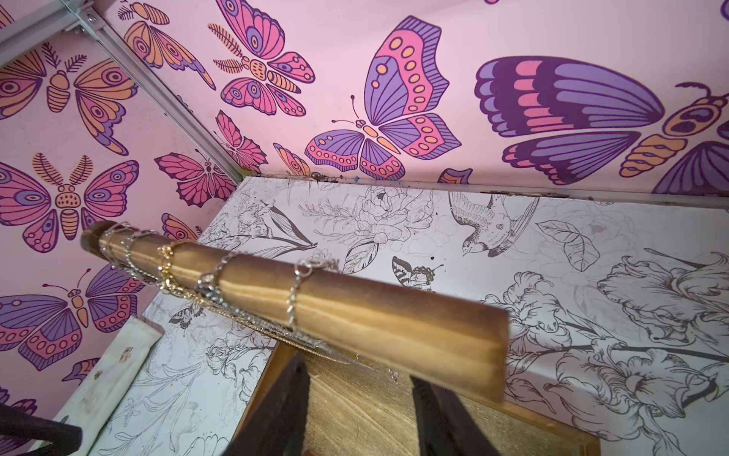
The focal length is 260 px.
Prompt: Out of the surface at (228, 284) and the surface at (636, 277), which one is the farther away? Reply in plain English.
Response: The surface at (636, 277), I'd say.

Prompt: Can you tell if the surface at (520, 57) is closer to the camera than the surface at (426, 253)?
Response: yes

Prompt: Next, the distance between the surface at (636, 277) and the surface at (520, 57). No need to be exact. Reply in plain English.
Response: roughly 0.23 m

Prompt: From the camera's point of view, is the surface at (422, 54) or the surface at (280, 298) farther away? Reply in plain English.
Response: The surface at (422, 54) is the farther one.

Prompt: Tell me how far into the scene the surface at (661, 439) sits, measured from the camera. No need to be exact. Reply in plain English.
Response: It's about 0.19 m away.

